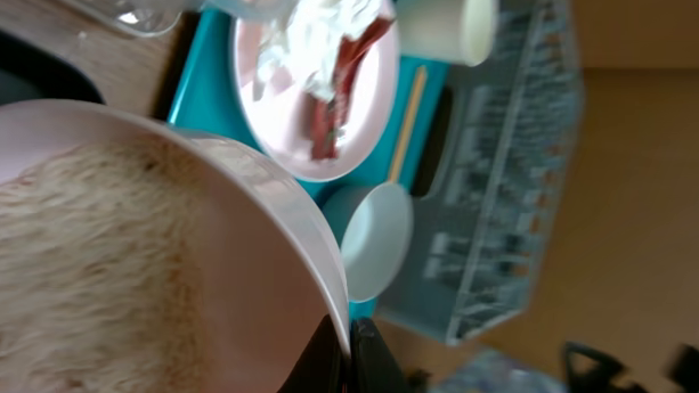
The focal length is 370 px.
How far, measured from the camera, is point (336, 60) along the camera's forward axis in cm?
28.9

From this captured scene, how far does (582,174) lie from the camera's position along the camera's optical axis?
0.939m

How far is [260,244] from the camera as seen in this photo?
4.80 inches

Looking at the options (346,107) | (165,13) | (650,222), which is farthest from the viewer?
(650,222)

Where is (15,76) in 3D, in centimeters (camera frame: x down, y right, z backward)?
(-5.3, -14.9, -16.3)

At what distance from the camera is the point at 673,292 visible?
0.820 metres

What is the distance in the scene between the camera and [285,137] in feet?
0.964

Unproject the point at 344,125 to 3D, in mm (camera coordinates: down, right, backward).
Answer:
(-64, -4, -339)

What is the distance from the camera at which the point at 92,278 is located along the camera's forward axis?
0.125 metres

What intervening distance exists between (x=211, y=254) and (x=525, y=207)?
2.766ft

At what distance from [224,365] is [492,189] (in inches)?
15.18

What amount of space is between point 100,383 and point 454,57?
13.95 inches

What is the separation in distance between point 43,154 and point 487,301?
0.738 m

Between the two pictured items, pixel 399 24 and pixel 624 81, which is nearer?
pixel 399 24

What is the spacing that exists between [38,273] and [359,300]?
270 mm

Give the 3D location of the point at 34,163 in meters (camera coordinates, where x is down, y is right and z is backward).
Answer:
(-0.010, -0.095, -0.111)

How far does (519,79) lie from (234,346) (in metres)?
0.437

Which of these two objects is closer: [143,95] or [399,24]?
[143,95]

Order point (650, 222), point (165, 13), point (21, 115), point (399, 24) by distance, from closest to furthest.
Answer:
point (21, 115), point (165, 13), point (399, 24), point (650, 222)

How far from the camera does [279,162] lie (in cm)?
28.7

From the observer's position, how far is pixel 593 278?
90.1 centimetres

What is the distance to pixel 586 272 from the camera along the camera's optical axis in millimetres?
911

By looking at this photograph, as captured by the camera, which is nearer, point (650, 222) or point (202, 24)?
point (202, 24)
